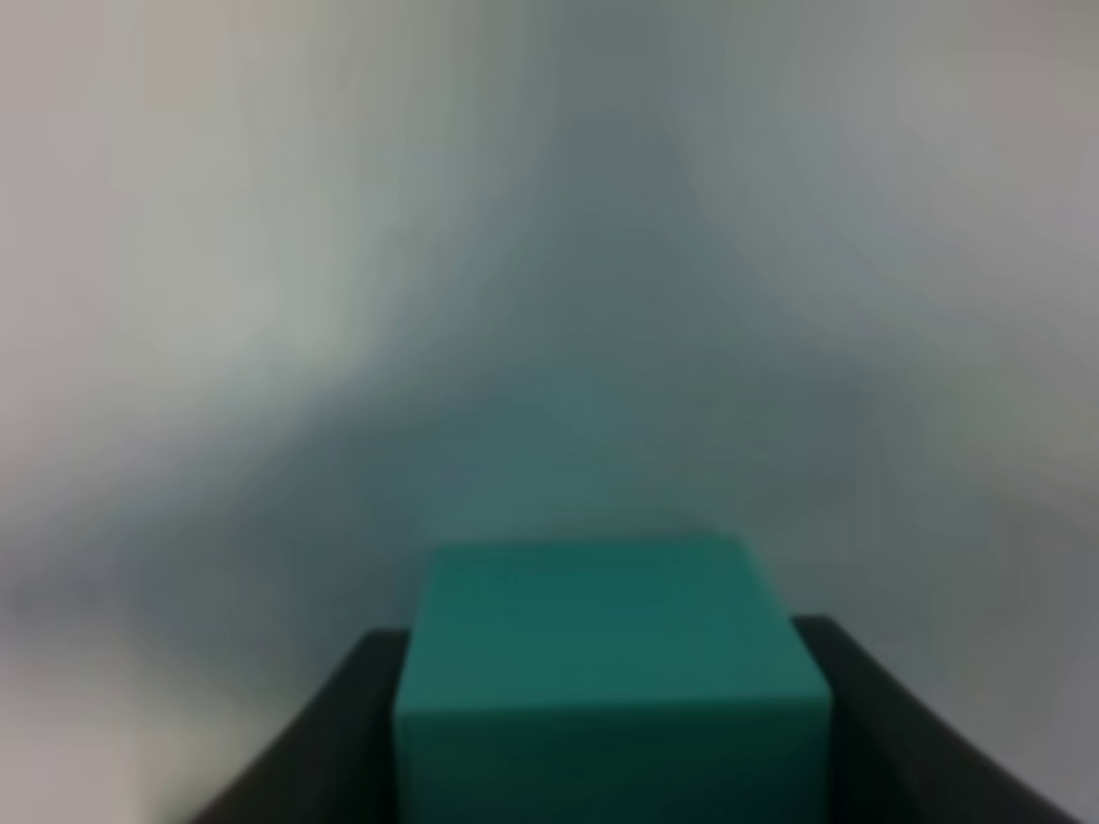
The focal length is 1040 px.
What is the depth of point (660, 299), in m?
0.122
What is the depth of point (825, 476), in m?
0.127
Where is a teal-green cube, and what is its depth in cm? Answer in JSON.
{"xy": [608, 682], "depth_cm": 10.5}
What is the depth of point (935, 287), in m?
0.122
